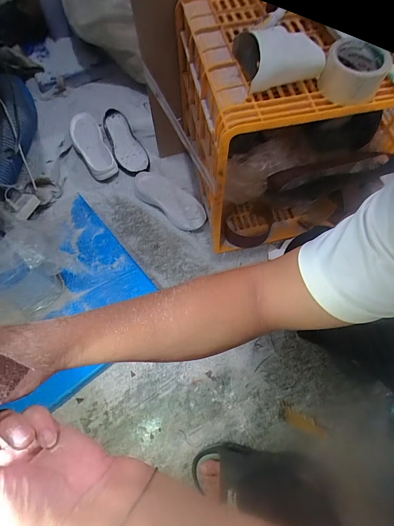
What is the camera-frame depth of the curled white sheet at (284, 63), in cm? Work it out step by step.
Opposite edges: (240, 68), (321, 48)
Actual span across the line of sight ≈ 13.8 cm
Span in pixels = √((321 - 240)² + (68 - 48)²) = 83 px
Focal length ≈ 310 px
Depth = focal length × actual span / span in pixels = 310 × 13.8 / 83 = 51.5 cm
